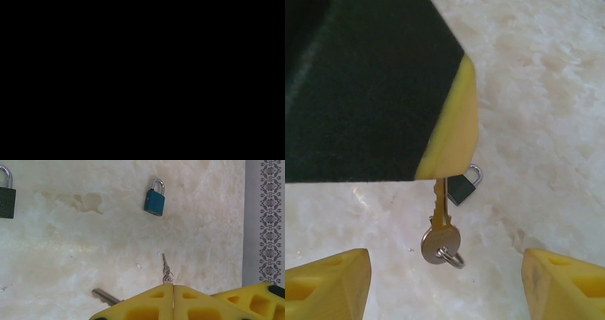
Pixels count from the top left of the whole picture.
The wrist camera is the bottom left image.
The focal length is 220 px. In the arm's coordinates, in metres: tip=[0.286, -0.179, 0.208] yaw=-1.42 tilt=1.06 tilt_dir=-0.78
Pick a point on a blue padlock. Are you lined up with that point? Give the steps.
Blue padlock: pixel (154, 200)
Spot straight below the gripper: (7, 263)
Error right in the image ≈ 0.194 m
Error up in the image ≈ 0.088 m
Image right, in the arm's axes = (cos(yaw), sin(yaw)) = (cos(-1.42), sin(-1.42)) = (0.150, -0.989)
Image up, in the arm's axes = (-sin(yaw), cos(yaw)) = (0.989, 0.150)
Move = error right · image right + error up · image up = 0.194 · (0.150, -0.989) + 0.088 · (0.989, 0.150) = (0.116, -0.179) m
Goal = tip + move = (0.286, -0.179) + (0.116, -0.179) = (0.402, -0.358) m
Length of the move = √(0.116² + (-0.179)²) = 0.213 m
Lined up (within 0.02 m)? 0.213 ≥ 0.02, so no
